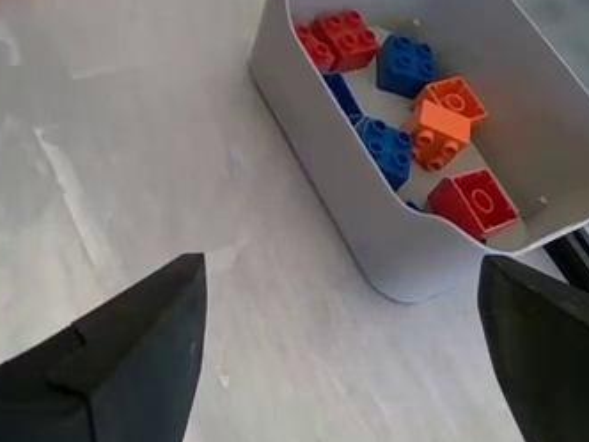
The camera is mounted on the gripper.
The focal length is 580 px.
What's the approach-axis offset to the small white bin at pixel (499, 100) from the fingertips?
The small white bin at pixel (499, 100) is 25.3 cm ahead.
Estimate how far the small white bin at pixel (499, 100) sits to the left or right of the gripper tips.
Maybe 11.9 cm right.
